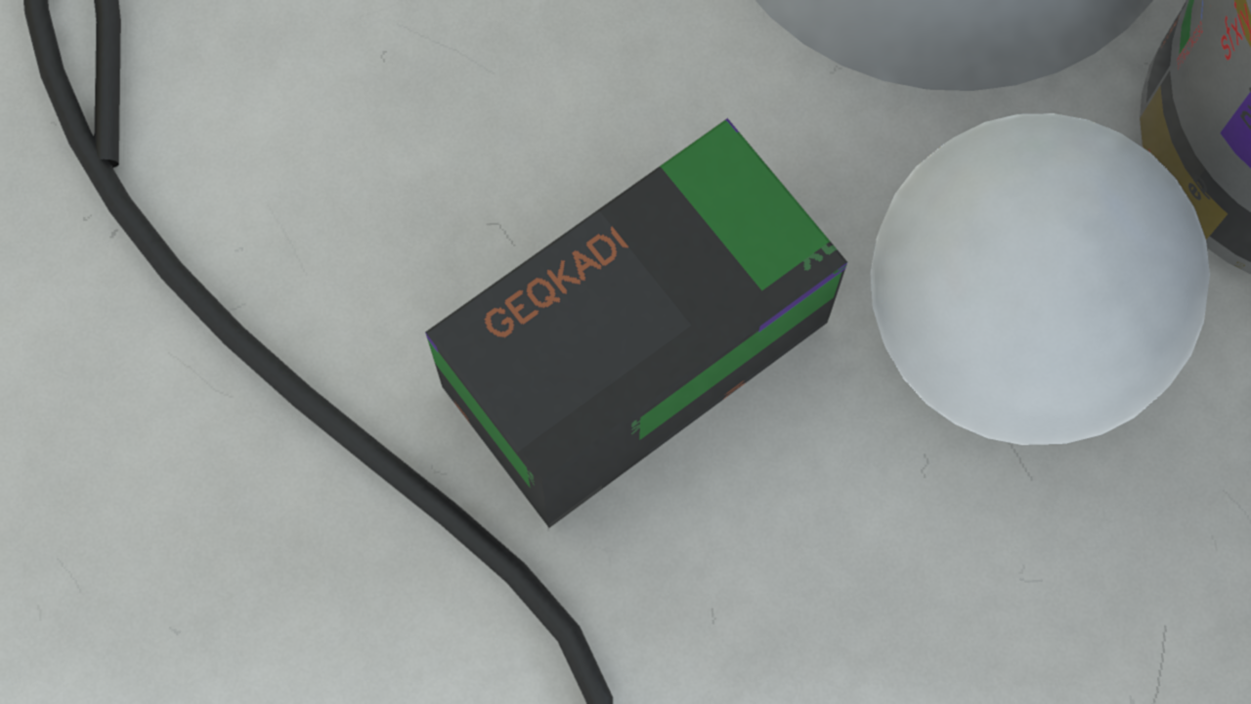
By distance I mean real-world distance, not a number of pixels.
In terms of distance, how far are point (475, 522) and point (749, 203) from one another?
88mm

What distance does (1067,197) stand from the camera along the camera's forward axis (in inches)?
14.86

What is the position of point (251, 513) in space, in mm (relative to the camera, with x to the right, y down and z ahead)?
(-79, 34, 427)

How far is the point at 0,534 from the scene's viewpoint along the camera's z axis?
426 millimetres

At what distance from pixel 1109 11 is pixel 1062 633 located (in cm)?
13.3

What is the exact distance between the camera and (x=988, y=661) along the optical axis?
419mm

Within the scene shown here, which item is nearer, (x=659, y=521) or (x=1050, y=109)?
(x=659, y=521)

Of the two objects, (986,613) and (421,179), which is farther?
(421,179)

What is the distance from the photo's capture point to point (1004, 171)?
0.383m

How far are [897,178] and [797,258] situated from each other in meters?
0.060

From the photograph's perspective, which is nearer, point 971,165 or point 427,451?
point 971,165

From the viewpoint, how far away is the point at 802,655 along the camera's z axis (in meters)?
0.419

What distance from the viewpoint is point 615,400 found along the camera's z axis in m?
0.391

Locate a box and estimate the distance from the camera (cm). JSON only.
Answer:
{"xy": [637, 321], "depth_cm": 39.6}

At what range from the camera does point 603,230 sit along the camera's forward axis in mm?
401

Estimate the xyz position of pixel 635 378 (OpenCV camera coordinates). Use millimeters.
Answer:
(2, 5, 392)

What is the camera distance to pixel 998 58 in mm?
440

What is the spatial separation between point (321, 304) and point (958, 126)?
0.483 feet
